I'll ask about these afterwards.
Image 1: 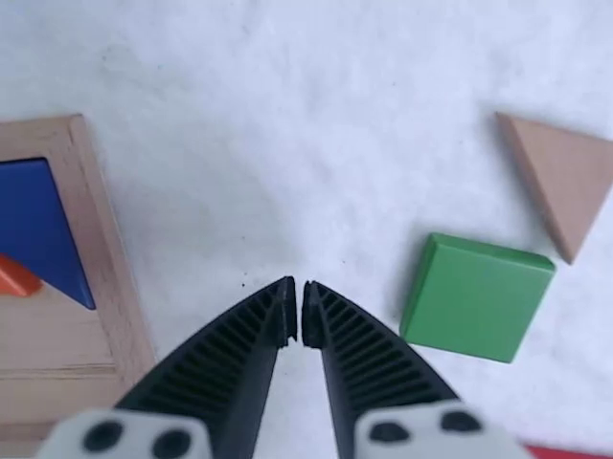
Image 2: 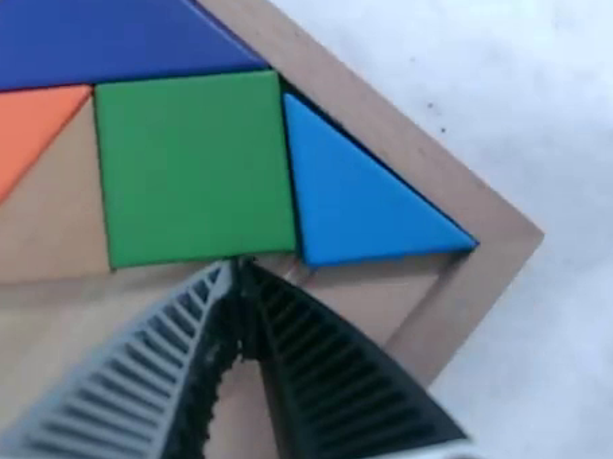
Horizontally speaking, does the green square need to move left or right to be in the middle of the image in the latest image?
Right

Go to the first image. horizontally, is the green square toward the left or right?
Right

